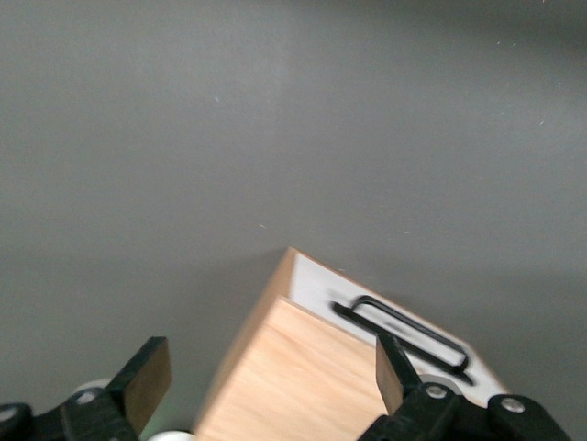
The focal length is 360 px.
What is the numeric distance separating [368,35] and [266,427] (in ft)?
1.76

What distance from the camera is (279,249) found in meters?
0.58

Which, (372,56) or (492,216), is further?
(492,216)

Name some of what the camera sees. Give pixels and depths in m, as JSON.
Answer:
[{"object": "box", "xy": [303, 377], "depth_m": 0.388}]

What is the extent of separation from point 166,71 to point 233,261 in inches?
12.26

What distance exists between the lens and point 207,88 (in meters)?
0.54

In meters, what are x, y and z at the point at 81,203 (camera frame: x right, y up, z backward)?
(-0.354, 0.034, -0.580)

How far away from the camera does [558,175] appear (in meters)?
0.54

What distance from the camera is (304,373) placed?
1.272 feet

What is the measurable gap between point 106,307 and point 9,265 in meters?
0.18

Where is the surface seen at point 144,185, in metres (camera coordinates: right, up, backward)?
(-0.244, 0.063, -0.570)

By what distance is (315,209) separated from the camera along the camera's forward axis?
568 mm

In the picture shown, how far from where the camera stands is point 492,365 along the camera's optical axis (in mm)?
612

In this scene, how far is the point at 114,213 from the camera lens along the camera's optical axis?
22.90 inches

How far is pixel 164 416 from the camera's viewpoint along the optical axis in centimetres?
66.1

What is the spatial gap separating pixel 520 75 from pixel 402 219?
268mm

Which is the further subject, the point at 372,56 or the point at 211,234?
the point at 211,234
